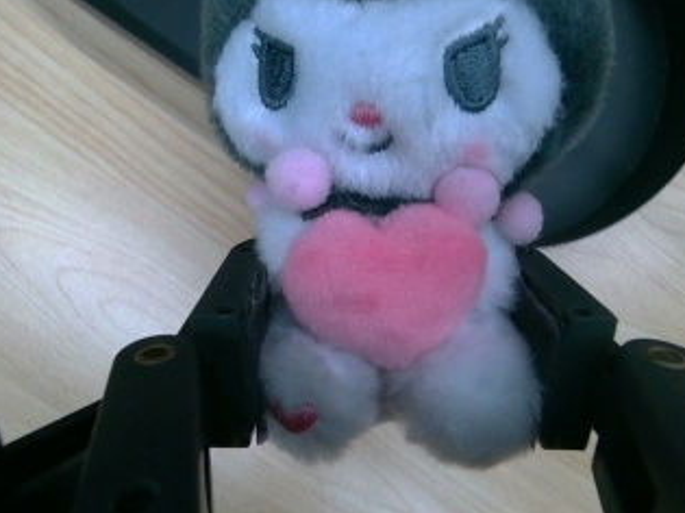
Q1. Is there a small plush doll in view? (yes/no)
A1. yes

